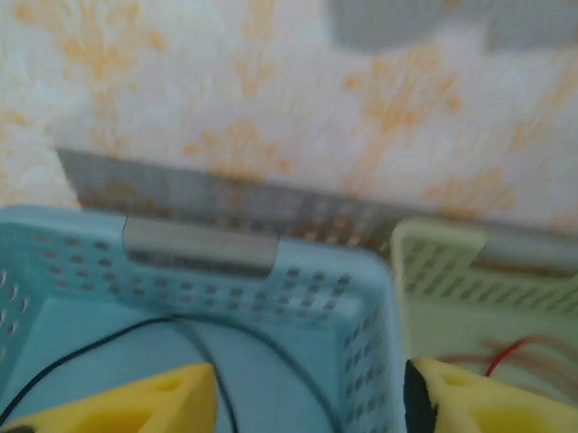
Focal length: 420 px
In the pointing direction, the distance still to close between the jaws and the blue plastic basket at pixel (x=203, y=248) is 12.6 centimeters.
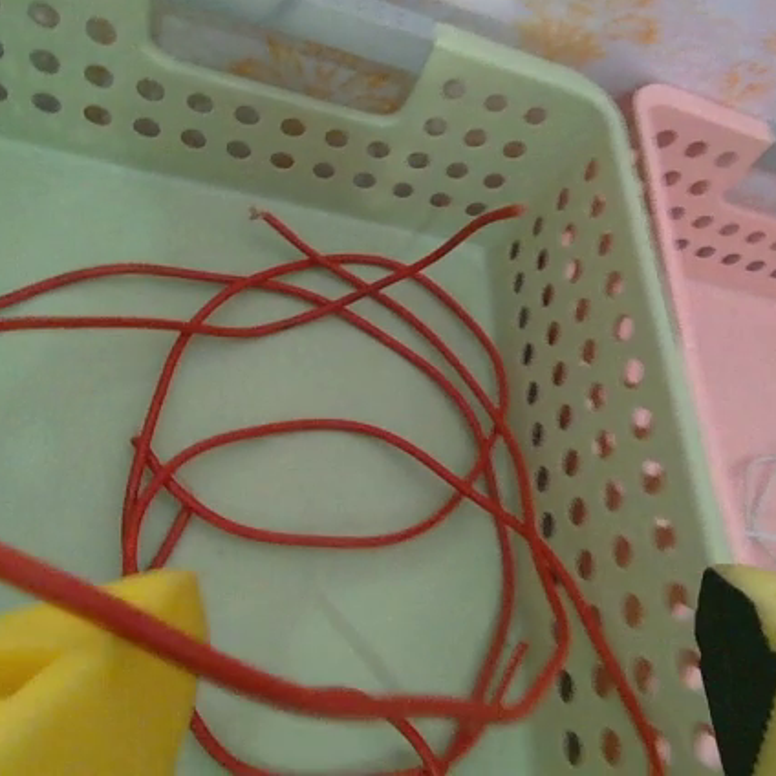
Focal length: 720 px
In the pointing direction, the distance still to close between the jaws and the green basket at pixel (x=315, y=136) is 17.5 centimeters.
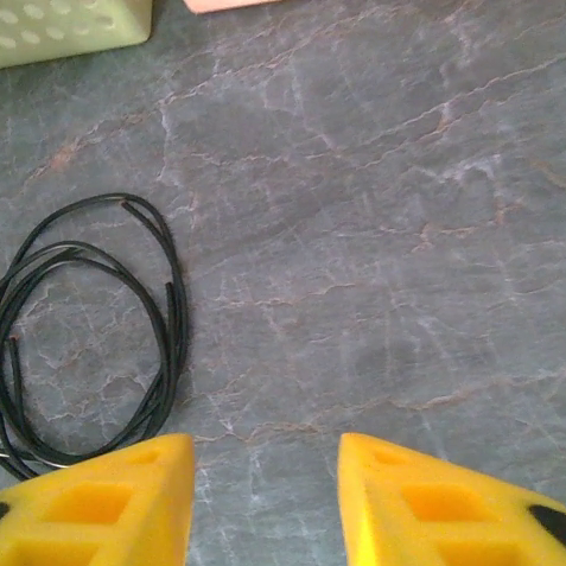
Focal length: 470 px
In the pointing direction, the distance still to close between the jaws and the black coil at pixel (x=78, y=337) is 12.5 centimeters.
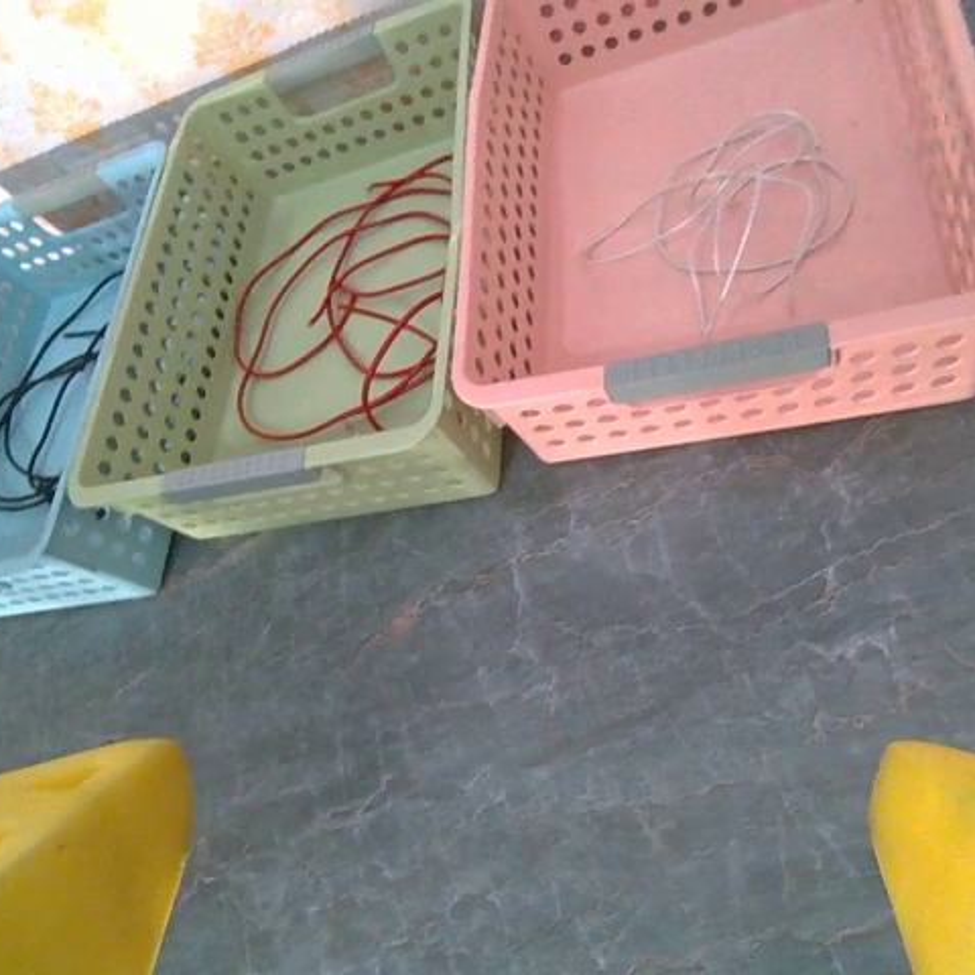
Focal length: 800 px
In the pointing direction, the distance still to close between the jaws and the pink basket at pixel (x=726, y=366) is 20.1 centimeters.
